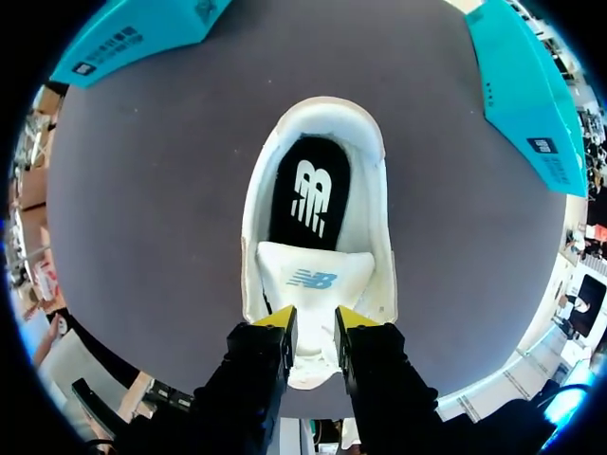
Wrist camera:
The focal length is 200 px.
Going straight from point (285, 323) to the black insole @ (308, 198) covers 9.7 cm.
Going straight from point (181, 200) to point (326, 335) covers 19.8 cm.
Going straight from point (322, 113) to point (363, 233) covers 8.6 cm.
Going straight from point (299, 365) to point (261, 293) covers 8.3 cm.
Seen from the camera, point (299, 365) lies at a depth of 14.6 cm.
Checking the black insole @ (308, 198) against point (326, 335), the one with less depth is point (326, 335).
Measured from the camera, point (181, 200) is 18.3 cm away.
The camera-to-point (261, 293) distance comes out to 12.1 cm.
